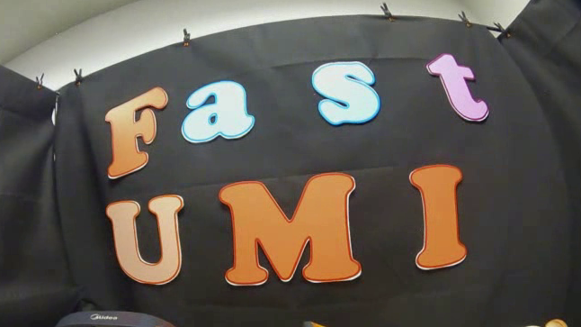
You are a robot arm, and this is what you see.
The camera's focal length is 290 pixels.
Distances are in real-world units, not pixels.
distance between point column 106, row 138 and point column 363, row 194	94.5 cm.
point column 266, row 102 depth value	85.9 cm.
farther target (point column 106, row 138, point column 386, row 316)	Point column 106, row 138.
